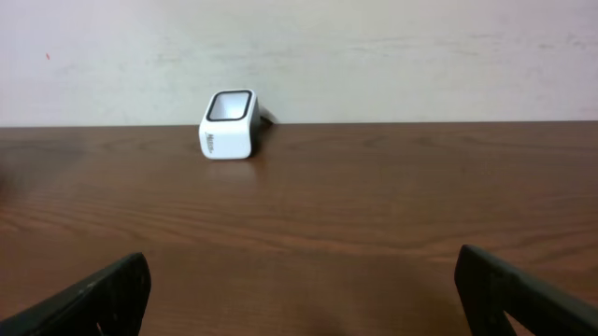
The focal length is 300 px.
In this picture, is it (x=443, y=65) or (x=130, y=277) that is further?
(x=443, y=65)

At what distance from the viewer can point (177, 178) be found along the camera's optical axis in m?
0.47

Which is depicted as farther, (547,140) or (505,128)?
(505,128)

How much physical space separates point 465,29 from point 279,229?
42.2cm

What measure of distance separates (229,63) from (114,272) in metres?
0.55

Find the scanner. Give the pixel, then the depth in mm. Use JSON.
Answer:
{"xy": [229, 125], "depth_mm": 477}

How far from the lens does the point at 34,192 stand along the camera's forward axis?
0.47m

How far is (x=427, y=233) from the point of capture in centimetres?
31.9

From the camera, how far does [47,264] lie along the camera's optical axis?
33.6 centimetres

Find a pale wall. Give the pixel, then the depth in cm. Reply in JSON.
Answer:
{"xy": [375, 47], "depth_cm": 50.9}

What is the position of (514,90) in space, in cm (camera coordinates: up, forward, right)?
(12.8, 50.1, 36.4)

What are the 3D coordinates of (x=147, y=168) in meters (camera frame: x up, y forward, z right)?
(-0.003, 0.506, -0.250)

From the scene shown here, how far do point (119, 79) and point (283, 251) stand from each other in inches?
21.59

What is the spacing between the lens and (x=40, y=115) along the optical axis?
721 mm

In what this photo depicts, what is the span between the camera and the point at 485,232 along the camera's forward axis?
0.31 metres

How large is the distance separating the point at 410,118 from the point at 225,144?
336mm

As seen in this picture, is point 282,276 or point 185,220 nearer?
point 282,276

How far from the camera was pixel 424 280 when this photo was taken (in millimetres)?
272

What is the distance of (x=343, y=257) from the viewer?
30.5 cm
